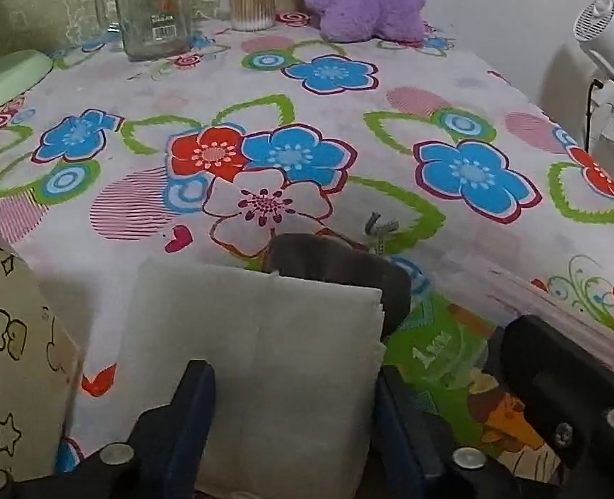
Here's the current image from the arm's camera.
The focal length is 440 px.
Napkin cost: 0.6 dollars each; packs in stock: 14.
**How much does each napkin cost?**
Each napkin costs 0.6 dollars.

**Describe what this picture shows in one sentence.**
A gripper with black fingers is at a folded white napkin or cloth over a table covered in a colourful flowered cloth, with a glass jar and a fuzzy purple item at the back.

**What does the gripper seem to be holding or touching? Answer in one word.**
Napkin

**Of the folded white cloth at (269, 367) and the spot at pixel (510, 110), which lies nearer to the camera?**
folded white cloth at (269, 367)

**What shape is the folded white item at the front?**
It is roughly square.

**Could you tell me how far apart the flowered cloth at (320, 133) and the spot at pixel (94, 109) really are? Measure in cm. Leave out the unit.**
20.1

